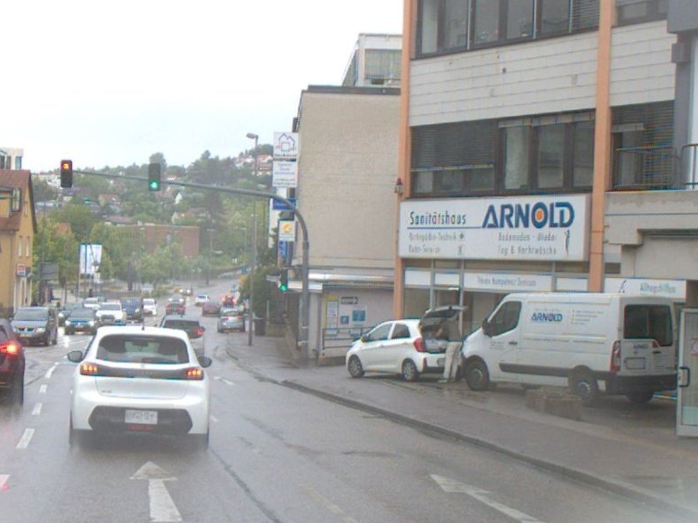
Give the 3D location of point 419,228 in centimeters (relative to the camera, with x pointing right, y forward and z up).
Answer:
(191, 3997, 85)

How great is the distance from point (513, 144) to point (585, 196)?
3683mm

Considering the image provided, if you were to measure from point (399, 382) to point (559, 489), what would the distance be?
67.4 ft

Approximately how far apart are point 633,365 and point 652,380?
0.66 metres

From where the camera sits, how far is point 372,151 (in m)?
61.2

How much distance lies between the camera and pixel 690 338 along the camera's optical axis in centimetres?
2545

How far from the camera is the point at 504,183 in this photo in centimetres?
3794

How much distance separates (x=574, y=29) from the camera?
36.0m

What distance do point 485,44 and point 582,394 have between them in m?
14.5

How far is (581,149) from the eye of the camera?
39.7 m

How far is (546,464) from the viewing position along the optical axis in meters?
17.6

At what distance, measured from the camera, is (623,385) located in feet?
99.2

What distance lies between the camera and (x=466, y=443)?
2048cm

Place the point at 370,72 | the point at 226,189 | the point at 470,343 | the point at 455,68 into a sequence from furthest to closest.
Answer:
1. the point at 370,72
2. the point at 226,189
3. the point at 455,68
4. the point at 470,343

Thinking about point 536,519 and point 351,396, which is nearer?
point 536,519

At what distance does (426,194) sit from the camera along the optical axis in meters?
40.3

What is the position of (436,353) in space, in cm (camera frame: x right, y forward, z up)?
(217, 3619, -220)

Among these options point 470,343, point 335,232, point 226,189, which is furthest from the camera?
point 335,232

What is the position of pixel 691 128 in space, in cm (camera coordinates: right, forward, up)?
(594, 2586, 219)

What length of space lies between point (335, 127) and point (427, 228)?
22062 mm

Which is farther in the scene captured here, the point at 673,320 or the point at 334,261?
the point at 334,261

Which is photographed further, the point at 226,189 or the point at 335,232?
the point at 335,232

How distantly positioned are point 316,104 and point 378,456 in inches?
1753
